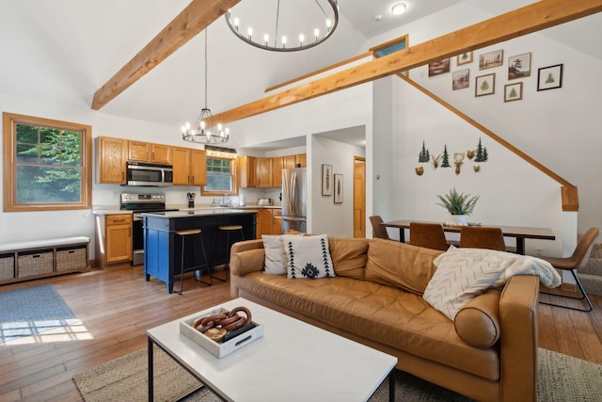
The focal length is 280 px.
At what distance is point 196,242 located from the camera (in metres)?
4.03

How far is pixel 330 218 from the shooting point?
577 centimetres

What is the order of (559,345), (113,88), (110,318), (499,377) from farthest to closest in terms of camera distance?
(113,88) > (110,318) > (559,345) > (499,377)

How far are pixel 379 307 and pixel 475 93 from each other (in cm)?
499

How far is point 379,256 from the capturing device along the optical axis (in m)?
2.48

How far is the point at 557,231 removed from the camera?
387 centimetres

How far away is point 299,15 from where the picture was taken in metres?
4.90

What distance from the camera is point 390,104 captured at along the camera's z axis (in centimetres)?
543

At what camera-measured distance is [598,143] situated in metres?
4.15

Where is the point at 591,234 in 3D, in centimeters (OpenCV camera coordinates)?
(307, 36, 298)

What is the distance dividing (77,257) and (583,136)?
25.9 ft

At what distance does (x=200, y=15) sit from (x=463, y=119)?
417cm

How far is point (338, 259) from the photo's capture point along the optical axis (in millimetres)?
2695

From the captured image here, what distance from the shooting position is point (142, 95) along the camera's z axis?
16.2 feet

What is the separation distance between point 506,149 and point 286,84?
422 cm

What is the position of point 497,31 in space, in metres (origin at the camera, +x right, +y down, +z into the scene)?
(1.85, -1.60, 2.65)

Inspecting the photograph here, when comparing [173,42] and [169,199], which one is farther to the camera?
[169,199]

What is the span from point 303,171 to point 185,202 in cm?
268

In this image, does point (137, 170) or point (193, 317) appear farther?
point (137, 170)

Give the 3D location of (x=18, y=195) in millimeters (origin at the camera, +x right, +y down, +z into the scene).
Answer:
(-4326, -86, 4309)

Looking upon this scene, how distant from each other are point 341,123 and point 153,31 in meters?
3.11

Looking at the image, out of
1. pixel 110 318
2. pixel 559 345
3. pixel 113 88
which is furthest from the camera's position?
pixel 113 88

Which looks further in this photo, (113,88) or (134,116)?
(134,116)
